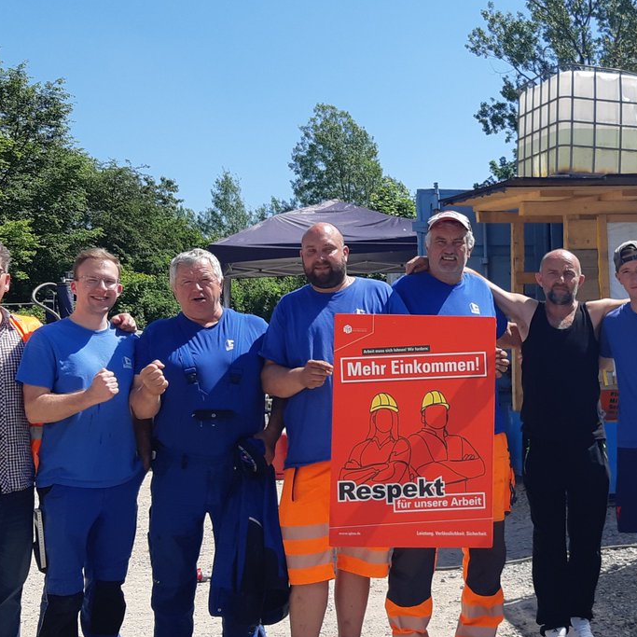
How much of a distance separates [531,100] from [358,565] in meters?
6.17

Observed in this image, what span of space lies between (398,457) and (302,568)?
64 cm

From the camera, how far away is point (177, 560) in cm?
415

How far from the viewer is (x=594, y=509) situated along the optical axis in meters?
4.44

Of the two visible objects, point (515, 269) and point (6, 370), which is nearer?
point (6, 370)

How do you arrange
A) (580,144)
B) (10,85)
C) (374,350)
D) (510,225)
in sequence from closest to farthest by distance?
(374,350), (580,144), (510,225), (10,85)

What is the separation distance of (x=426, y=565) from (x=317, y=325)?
121cm

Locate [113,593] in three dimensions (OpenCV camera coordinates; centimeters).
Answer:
(-91, 122, 421)

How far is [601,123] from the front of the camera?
27.3 feet

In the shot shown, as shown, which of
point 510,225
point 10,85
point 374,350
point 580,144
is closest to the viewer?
point 374,350

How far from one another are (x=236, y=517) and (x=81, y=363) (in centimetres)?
94

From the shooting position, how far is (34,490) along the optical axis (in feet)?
14.0

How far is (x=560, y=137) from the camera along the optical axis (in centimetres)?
828

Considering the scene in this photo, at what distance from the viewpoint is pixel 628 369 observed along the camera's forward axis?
446 cm

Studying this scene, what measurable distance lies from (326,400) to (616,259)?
1.60 metres

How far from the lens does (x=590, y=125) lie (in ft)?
27.2

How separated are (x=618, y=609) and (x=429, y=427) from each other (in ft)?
6.90

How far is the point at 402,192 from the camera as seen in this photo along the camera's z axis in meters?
40.6

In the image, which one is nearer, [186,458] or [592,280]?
[186,458]

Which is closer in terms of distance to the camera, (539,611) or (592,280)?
(539,611)

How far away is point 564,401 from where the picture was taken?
4422 millimetres

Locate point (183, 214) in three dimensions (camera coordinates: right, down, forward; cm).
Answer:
(-684, -525, 4755)

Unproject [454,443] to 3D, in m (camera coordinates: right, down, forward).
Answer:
(0.60, 0.55, 4.13)
